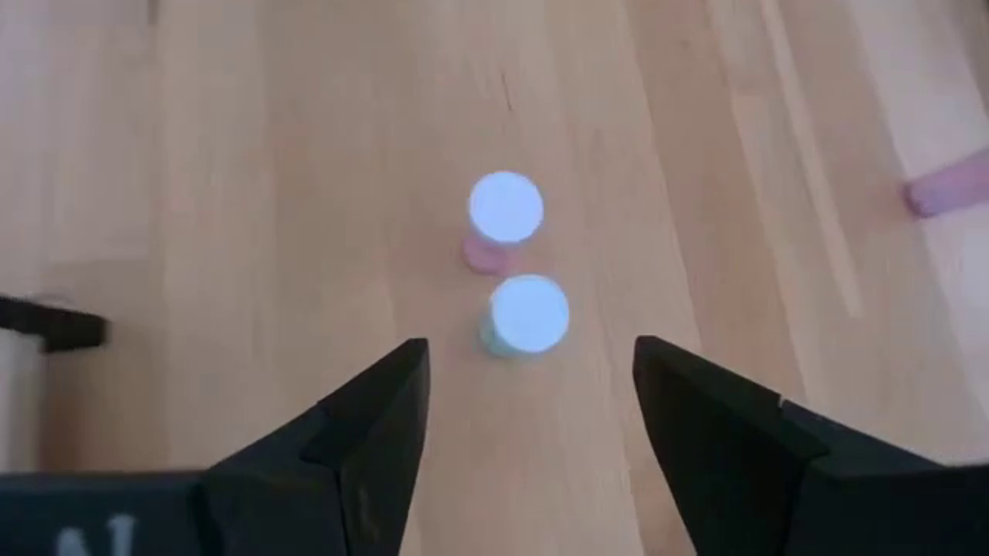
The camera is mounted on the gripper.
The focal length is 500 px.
gripper aperture needed for the white cap at column 506, row 200 in centimeters? Just the number. 2.6
If I'm looking through this camera, how far away is the white cap at column 506, row 200 in centimeters? Just the number. 17.3
